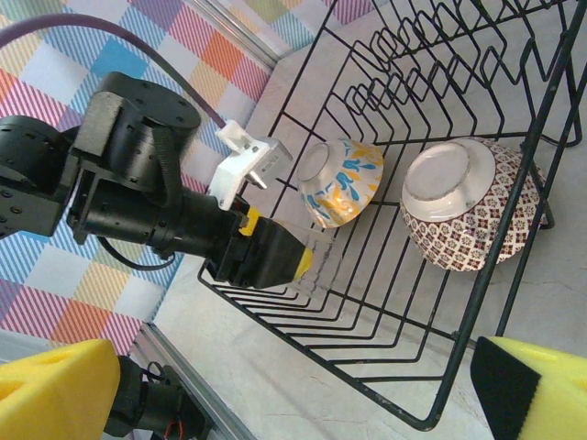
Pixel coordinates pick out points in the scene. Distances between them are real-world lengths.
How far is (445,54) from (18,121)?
1.517 feet

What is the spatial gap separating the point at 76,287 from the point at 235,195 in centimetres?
59.8

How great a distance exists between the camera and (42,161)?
249 mm

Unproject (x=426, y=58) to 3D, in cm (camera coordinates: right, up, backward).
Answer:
(18.4, 21.9, -48.0)

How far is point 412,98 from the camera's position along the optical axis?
1.379 ft

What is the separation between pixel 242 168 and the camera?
1.012ft

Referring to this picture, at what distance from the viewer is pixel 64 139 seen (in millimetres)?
280

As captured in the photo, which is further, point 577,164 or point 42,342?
point 42,342

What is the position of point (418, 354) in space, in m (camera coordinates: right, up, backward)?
(0.112, -0.115, -0.311)

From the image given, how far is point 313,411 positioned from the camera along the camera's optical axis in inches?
14.58

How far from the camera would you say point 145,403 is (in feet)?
1.635

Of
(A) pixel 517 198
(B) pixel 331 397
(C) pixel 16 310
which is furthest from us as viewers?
(C) pixel 16 310

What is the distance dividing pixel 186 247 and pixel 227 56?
0.741 meters

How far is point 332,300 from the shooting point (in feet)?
1.375

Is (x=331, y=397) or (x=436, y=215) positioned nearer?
(x=436, y=215)

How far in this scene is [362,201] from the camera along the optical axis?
1.318ft

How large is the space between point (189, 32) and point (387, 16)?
0.473 m

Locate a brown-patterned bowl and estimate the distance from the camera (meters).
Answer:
[468,220], 0.259 meters
